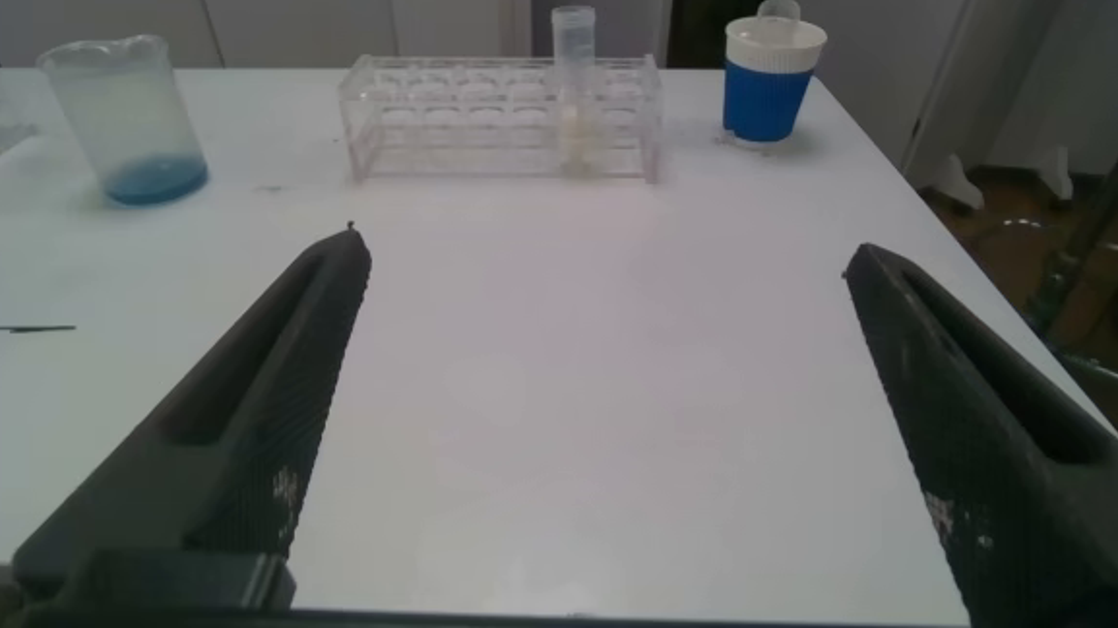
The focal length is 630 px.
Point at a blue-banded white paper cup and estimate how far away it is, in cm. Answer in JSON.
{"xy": [777, 43], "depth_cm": 48.4}
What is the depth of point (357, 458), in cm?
29.7
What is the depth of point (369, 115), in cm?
49.2
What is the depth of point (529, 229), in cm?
44.1
